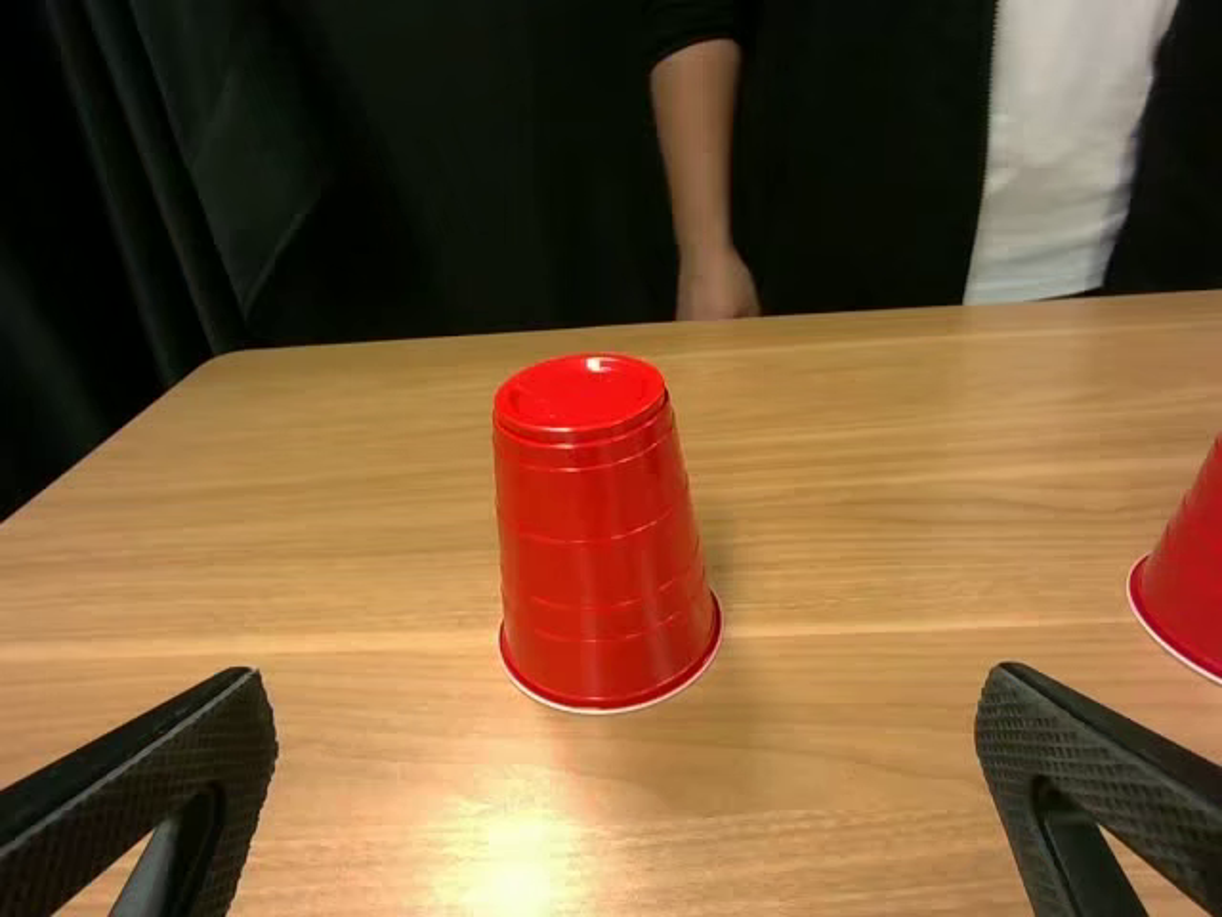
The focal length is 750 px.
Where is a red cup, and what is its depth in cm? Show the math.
Pixel: (613, 616)
Edges: (600, 354), (613, 709)
Size in the image = √((613 − 600)² + (709 − 354)²) = 355 px
Physical size ≈ 13.5 cm
Distance = focal length × physical size ÷ size in the image = 750 × 13.5 ÷ 355 = 28.5 cm
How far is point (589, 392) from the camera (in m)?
0.261
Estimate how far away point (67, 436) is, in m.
0.644
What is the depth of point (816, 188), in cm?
64.1
